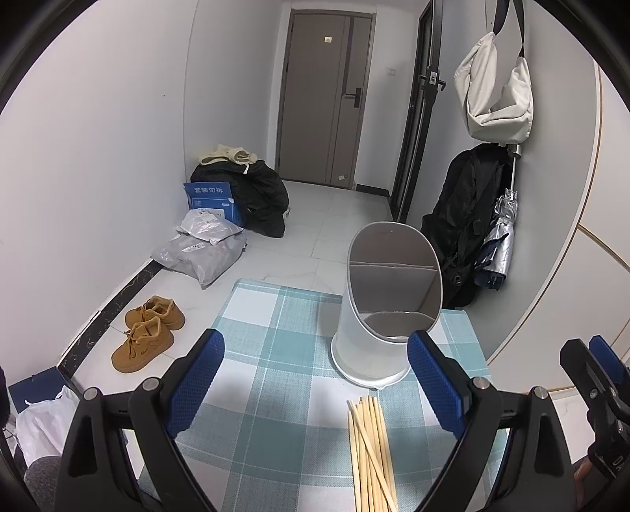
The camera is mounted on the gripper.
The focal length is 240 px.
> Figure out the depth difference between the blue box @ column 213, row 199 and the closer point at column 193, row 373
Answer in cm. Round it. Return JSON.
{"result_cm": 111}
> What's the depth of the white utensil holder in this frame? Answer in cm. Round it. Return JSON.
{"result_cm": 22}
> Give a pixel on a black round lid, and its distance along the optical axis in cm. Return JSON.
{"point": null, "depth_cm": null}
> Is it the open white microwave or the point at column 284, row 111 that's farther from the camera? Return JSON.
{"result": null}
> Point to a black backpack. Return JSON.
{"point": [467, 229]}
